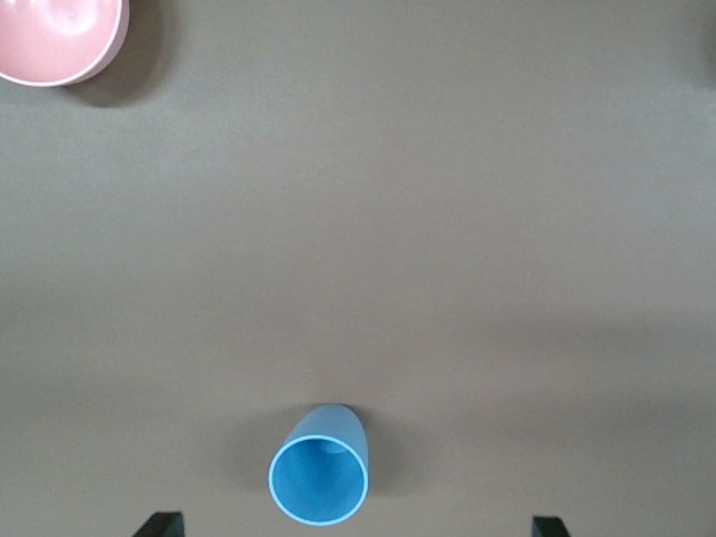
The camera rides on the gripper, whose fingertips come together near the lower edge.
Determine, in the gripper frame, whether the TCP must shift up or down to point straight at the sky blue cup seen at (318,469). Go down.
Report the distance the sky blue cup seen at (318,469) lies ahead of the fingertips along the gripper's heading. Roughly 36.7cm ahead of the tips.
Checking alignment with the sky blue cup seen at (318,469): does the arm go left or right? Looks like left.
